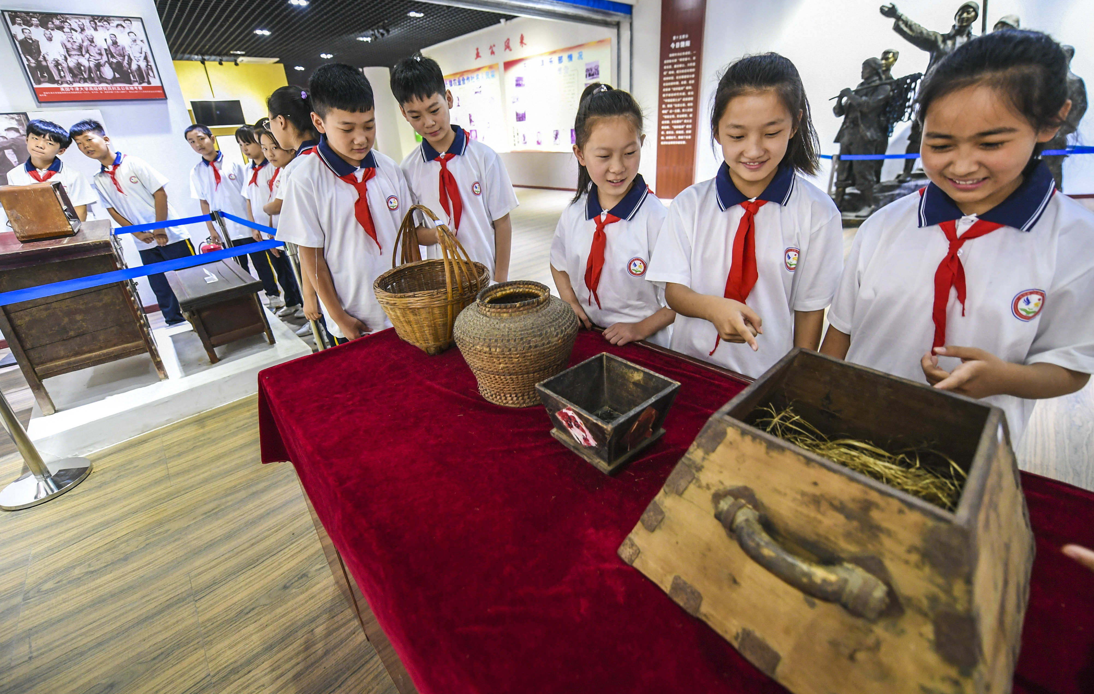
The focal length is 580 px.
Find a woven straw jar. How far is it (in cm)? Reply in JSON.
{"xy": [515, 340], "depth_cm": 137.0}
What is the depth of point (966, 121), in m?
1.224
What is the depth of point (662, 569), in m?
1.064
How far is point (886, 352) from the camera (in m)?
1.533
